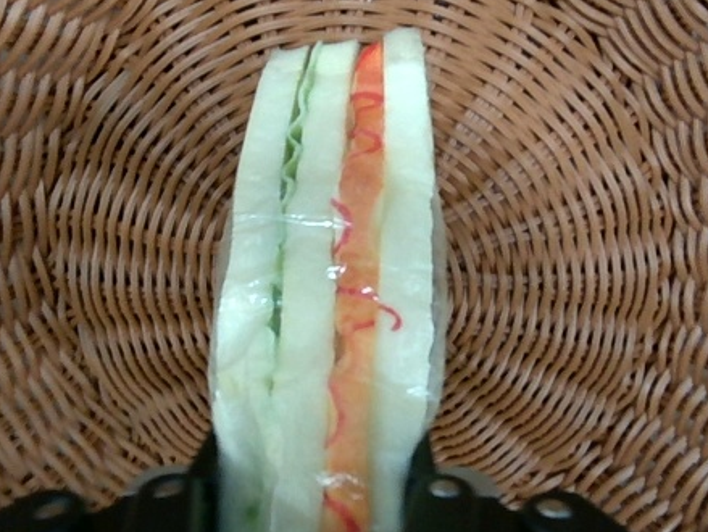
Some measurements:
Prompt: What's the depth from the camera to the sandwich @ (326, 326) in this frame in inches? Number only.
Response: 5.3

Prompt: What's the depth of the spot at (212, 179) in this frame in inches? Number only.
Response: 8.5

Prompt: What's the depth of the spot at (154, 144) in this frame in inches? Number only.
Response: 8.5

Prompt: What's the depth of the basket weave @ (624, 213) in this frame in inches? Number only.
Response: 8.1

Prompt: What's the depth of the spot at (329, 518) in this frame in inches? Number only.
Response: 5.0

